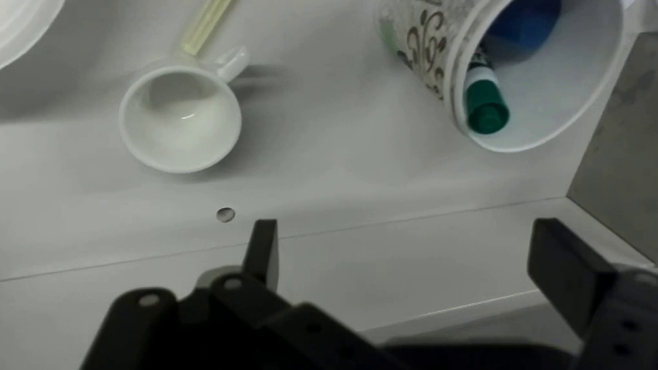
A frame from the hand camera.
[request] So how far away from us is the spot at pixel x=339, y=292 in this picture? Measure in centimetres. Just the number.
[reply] 35
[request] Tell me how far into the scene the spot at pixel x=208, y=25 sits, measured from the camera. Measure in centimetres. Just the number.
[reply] 27
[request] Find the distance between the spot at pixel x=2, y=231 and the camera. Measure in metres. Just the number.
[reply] 0.30
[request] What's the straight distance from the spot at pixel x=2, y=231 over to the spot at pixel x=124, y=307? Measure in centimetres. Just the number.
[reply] 25
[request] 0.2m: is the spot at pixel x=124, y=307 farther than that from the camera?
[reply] no
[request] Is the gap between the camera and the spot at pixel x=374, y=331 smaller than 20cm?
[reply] no
